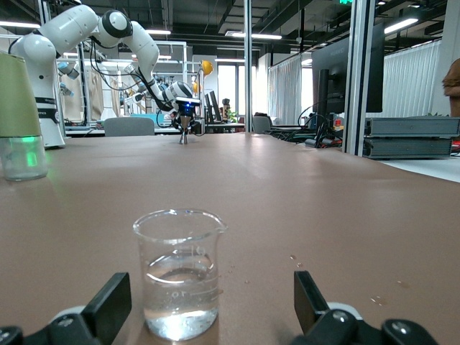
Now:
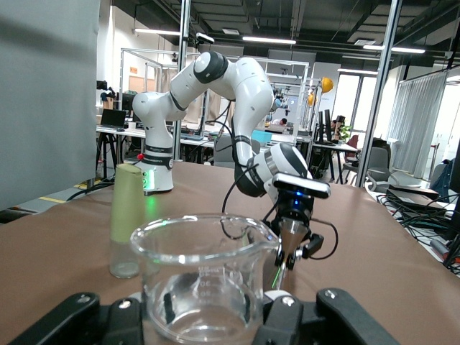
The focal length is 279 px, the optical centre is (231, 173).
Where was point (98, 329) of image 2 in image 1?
on the gripper
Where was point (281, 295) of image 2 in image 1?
moved
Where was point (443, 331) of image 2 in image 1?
[315, 162]
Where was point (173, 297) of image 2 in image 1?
moved
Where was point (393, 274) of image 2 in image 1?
[280, 153]
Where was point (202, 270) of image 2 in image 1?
moved
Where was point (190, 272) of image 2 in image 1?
moved
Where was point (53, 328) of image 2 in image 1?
on the gripper
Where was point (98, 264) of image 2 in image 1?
out of view
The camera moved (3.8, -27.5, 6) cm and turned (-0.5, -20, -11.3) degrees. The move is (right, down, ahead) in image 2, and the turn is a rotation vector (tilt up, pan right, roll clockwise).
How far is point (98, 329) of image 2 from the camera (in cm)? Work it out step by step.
Match in image 1: it moves with the camera, so can't triangulate
Depth by eye ≈ 9.7 cm
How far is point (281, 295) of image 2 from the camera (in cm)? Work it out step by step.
Match in image 1: it moved, so can't triangulate
Depth by eye ≈ 12.0 cm
